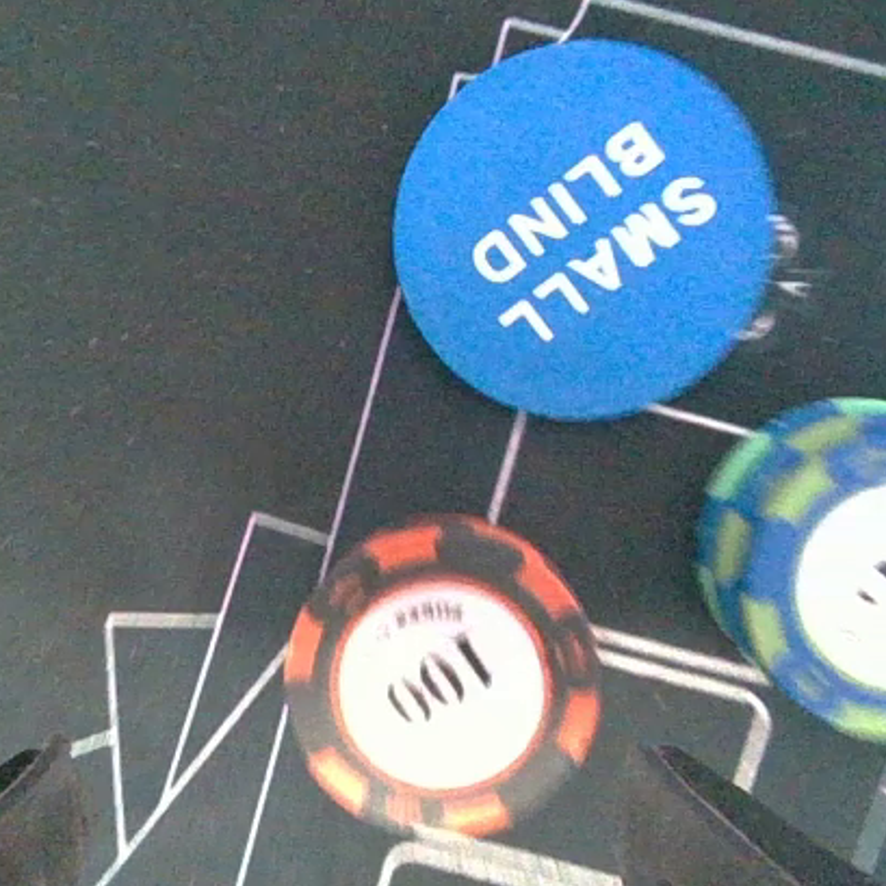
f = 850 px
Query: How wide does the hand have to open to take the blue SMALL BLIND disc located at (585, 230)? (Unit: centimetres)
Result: That'd be about 4.9 cm.
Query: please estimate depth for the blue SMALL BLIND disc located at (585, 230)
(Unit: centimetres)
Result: Approximately 11.0 cm.
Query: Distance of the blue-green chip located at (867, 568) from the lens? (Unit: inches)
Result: It's roughly 4.2 in from the lens.
